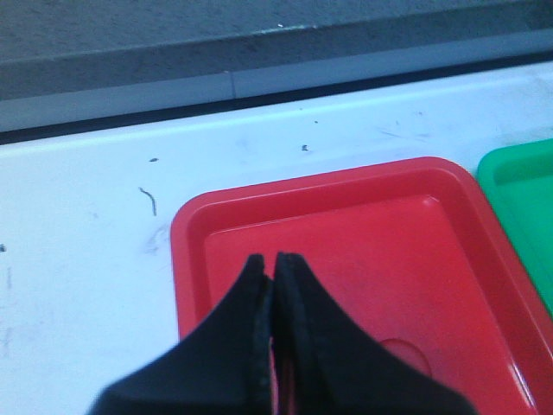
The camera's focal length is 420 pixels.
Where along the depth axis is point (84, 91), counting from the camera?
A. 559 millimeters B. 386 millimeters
B.
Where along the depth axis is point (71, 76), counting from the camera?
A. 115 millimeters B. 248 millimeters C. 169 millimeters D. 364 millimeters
D.
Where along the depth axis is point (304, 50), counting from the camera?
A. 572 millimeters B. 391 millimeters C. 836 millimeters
B.
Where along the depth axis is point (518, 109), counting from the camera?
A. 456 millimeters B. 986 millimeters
A.
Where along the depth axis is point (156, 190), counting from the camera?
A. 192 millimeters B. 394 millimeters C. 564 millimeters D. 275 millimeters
B.
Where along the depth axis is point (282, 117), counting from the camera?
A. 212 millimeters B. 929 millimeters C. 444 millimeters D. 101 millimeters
C.
